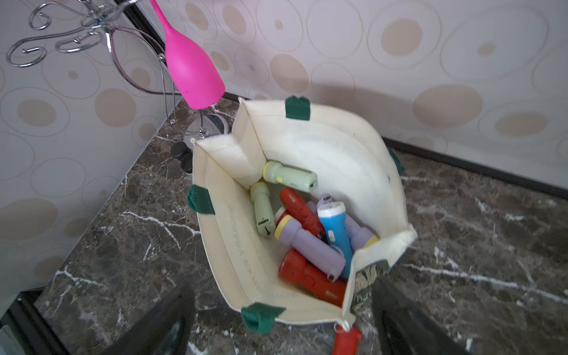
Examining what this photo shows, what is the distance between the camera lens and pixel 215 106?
0.638 m

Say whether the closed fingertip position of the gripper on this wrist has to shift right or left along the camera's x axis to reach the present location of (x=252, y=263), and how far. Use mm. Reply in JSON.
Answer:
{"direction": "left", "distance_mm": 43}

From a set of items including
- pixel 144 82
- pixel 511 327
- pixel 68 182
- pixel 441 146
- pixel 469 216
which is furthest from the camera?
pixel 144 82

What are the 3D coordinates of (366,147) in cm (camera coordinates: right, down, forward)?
(11.6, -3.7, 27.3)

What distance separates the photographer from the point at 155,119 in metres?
0.694

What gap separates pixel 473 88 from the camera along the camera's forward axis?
1.065 feet

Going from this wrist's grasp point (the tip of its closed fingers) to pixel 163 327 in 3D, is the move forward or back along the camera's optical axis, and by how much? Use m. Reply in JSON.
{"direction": "back", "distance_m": 0.023}

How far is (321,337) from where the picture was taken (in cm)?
35.9

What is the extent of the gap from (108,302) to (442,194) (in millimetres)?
781

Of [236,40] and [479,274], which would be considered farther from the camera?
[236,40]

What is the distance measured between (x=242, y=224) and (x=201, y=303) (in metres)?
0.227

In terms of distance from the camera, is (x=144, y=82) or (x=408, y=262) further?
(x=144, y=82)

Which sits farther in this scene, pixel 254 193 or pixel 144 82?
pixel 144 82

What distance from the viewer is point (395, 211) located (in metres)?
0.225

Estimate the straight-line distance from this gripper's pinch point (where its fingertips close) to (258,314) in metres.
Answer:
0.128

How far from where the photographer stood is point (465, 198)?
395mm

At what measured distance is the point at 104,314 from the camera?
0.460 metres

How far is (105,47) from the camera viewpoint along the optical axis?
1.709 ft

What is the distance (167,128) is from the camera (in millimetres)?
648

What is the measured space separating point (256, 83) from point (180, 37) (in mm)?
269

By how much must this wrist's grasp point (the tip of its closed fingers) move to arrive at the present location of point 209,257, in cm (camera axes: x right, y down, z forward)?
(-8.6, 3.8, 13.7)

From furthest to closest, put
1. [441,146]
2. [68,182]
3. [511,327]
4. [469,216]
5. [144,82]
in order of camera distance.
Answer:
1. [144,82]
2. [68,182]
3. [441,146]
4. [469,216]
5. [511,327]

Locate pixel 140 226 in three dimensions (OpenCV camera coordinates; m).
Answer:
(-0.379, 0.124, 0.529)

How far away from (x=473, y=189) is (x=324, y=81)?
371mm

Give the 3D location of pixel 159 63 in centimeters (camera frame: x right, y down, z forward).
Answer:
(-40.4, -34.3, 64.8)

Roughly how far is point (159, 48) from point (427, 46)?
2.307 ft

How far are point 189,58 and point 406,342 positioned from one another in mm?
407
